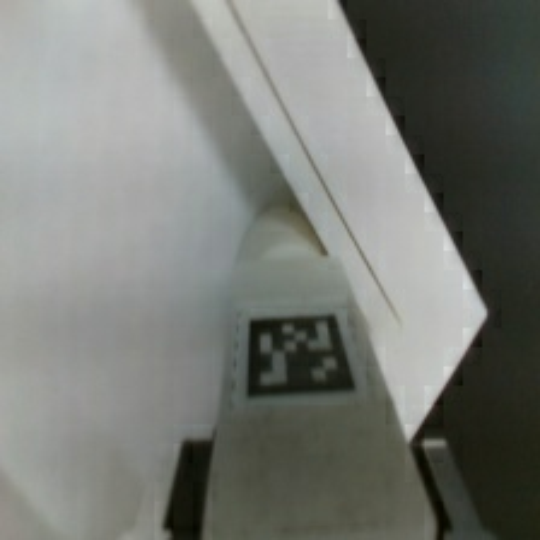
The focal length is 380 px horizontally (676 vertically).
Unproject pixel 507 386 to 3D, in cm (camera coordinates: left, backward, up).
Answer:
(-9.9, -16.2, -2.9)

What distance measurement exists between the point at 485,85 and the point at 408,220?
52 mm

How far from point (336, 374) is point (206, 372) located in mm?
85

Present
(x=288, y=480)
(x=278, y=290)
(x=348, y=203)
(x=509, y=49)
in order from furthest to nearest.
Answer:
(x=509, y=49) > (x=348, y=203) > (x=278, y=290) > (x=288, y=480)

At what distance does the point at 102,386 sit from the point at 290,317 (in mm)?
95

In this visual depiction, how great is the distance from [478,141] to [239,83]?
0.094 m

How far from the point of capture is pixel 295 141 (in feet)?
0.362

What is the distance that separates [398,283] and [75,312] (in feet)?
0.379

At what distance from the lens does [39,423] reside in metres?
0.149

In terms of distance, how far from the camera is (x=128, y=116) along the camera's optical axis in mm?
132

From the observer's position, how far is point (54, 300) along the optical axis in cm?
14.1

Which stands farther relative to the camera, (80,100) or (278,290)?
(80,100)

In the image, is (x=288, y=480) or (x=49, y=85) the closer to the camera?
(x=288, y=480)

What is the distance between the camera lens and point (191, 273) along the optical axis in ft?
0.468

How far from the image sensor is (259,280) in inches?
3.78

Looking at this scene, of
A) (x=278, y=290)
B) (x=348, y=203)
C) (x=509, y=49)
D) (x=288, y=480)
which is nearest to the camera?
(x=288, y=480)

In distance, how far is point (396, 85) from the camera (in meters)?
0.138

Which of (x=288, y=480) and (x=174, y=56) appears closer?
(x=288, y=480)

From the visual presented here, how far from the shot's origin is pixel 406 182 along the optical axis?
0.115 m

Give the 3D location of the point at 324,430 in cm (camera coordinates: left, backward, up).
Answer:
(-0.9, -6.6, -1.6)

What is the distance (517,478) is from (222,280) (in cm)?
14.0

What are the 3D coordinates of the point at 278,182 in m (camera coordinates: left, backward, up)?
(-0.002, -0.139, 0.017)

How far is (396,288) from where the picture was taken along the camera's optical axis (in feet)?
0.395
